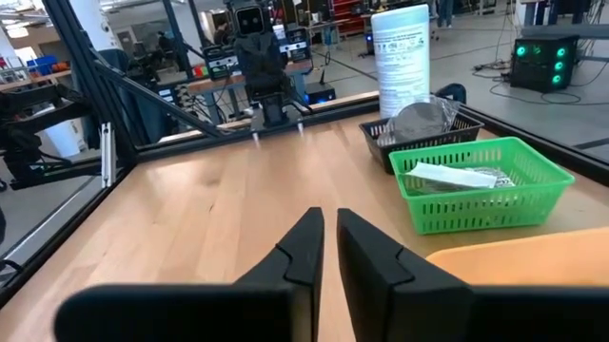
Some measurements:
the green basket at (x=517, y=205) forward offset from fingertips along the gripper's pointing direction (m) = 0.173
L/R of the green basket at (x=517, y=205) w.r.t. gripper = right
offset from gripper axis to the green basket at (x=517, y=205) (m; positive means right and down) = [0.199, 0.082]
